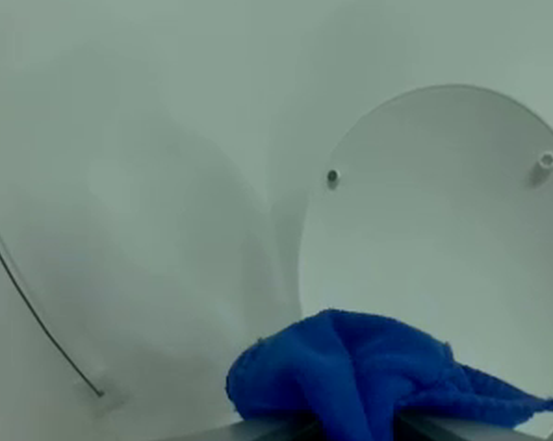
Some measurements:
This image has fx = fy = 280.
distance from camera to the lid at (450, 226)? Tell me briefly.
Roughly 243 mm.

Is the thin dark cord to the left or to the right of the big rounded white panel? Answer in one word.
Left

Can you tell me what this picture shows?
A bunched-up blue cloth is held at the bottom of the view, in front of a rounded white lid-like panel with small round bumps, with pale walls and a thin dark cord off to the left.

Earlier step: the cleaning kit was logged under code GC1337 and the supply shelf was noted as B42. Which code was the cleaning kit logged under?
The cleaning kit was logged under code GC1337.

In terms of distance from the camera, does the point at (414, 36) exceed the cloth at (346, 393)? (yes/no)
yes

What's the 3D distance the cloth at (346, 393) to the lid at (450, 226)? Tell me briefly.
Around 227 mm.

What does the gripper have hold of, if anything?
It is holding a blue cloth.

